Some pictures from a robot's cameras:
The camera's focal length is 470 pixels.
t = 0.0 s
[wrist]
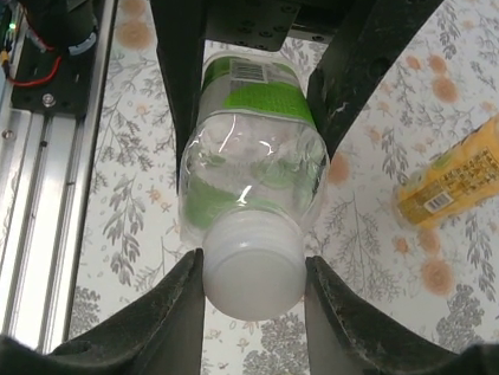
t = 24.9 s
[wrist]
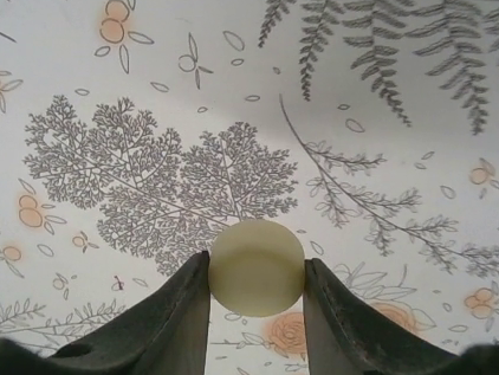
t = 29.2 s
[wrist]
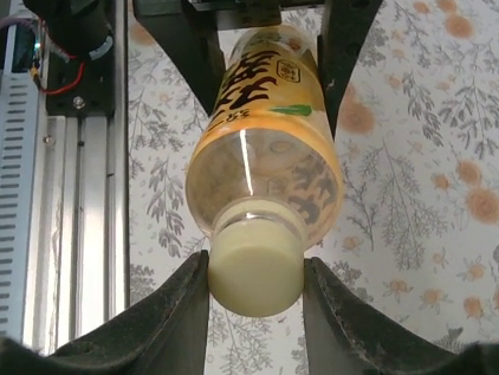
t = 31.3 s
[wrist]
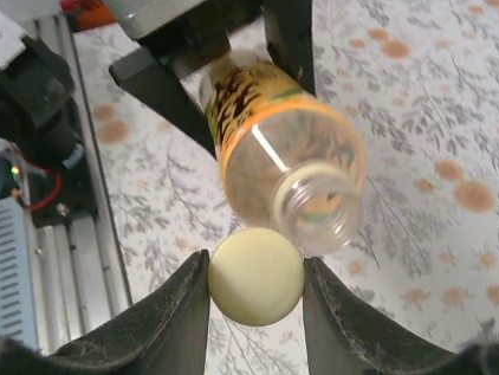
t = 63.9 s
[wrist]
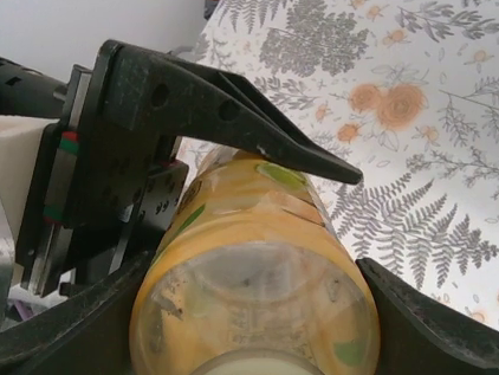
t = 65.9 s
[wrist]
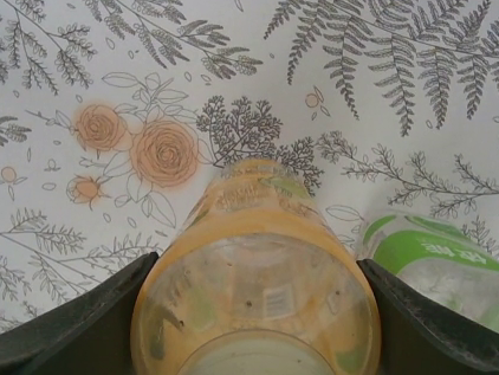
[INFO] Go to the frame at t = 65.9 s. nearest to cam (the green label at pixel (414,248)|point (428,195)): green label at pixel (414,248)
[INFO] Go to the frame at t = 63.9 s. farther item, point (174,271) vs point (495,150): point (495,150)
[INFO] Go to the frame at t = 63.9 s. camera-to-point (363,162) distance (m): 0.44
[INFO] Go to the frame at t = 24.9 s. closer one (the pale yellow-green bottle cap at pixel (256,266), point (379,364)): point (379,364)
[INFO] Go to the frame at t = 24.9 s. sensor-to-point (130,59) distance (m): 0.19
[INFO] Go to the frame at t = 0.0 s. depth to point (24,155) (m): 0.45
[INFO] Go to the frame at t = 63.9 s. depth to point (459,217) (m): 0.37
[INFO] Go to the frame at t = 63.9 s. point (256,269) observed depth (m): 0.10
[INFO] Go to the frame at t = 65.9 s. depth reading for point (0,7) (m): 0.27
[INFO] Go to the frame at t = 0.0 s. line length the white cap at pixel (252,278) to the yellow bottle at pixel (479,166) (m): 0.33
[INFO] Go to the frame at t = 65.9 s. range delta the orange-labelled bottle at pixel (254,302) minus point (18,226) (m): -0.19
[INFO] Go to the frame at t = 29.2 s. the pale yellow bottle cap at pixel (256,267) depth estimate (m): 0.14
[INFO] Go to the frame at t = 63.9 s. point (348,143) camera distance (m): 0.46
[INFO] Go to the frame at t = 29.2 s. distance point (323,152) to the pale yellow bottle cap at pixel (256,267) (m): 0.05
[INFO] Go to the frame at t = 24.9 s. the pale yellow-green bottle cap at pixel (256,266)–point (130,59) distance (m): 0.10
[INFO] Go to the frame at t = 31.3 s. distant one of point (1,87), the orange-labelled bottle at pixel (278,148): point (1,87)
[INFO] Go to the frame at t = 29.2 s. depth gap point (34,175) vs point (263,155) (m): 0.31
